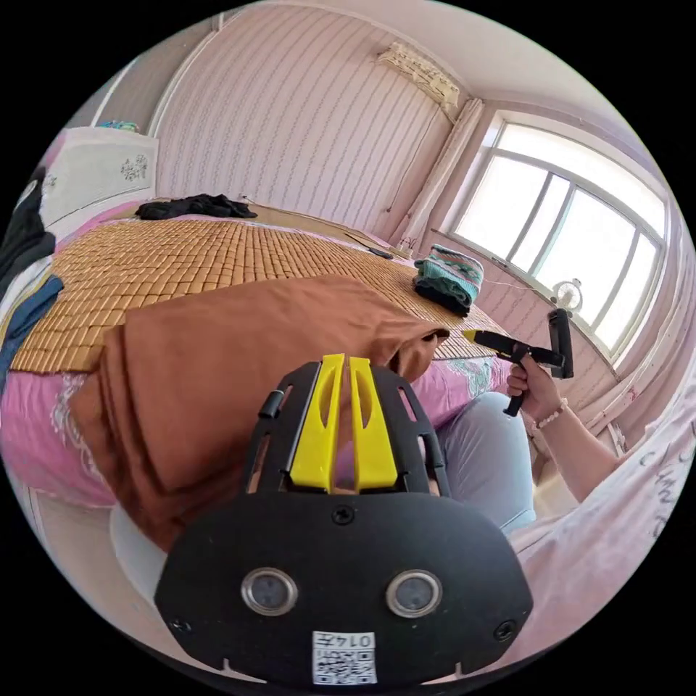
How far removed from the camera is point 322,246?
0.922 m

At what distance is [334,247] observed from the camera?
992mm

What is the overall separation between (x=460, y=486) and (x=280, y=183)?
2.617m

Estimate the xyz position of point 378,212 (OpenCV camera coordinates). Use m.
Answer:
(0.372, -1.865, 2.264)

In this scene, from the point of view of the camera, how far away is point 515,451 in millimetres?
332

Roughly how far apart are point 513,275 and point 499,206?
103.6 centimetres

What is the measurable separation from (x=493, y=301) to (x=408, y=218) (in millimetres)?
1574

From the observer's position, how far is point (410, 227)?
2.278 metres

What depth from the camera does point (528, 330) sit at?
1.480m

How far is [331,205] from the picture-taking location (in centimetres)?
201.2

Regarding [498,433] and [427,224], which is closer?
[498,433]

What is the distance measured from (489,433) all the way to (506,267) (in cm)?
214.8

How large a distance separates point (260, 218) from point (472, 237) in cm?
241.3

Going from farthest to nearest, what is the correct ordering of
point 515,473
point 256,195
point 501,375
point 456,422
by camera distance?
point 256,195
point 501,375
point 456,422
point 515,473

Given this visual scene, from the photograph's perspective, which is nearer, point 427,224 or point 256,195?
point 256,195

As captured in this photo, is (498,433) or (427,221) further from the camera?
(427,221)

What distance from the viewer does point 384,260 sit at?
1224 millimetres

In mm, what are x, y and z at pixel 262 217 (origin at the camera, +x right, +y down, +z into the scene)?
(-611, -958, 1148)

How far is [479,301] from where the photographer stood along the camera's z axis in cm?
187.4

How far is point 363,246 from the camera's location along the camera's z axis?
53.67 inches

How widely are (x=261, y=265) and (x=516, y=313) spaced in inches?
84.65

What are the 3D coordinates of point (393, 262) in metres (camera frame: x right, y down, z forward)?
(0.290, -0.622, 1.274)

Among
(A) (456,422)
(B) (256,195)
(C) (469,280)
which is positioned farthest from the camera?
(B) (256,195)
